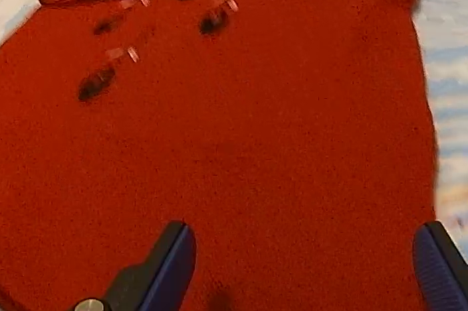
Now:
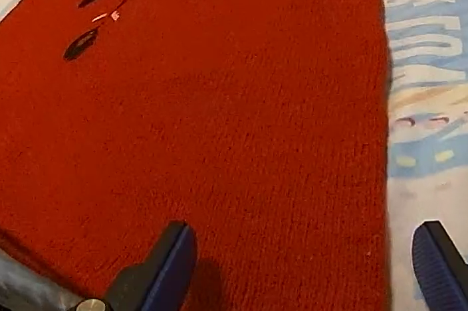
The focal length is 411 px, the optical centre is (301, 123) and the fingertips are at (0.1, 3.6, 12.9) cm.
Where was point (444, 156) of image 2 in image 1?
out of view
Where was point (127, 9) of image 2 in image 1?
[146, 46]
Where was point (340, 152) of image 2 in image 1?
[382, 251]
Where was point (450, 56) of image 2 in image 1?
out of view
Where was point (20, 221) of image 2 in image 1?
[31, 288]
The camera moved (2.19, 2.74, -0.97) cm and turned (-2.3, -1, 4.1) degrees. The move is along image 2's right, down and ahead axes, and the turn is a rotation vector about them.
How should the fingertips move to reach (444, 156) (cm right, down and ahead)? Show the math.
Match in image 1: out of view, so can't triangulate
Depth by eye ≈ 14.0 cm
Right of the camera ≈ 5.1 cm
Down from the camera ≈ 1.2 cm
Offset = (right, down, depth) - fingertips = (5.1, 1.2, 14.0) - (0.1, 3.6, 12.9) = (5.0, -2.4, 1.1) cm
Between the fingers? no
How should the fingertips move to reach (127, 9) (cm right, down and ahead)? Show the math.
Match in image 1: (146, 46)
Lens distortion: too large to triangulate
Depth by eye ≈ 26.8 cm
Right of the camera ≈ -12.5 cm
Down from the camera ≈ -8.2 cm
Offset = (right, down, depth) - fingertips = (-12.5, -8.2, 26.8) - (0.1, 3.6, 12.9) = (-12.6, -11.8, 13.9) cm
Between the fingers? no
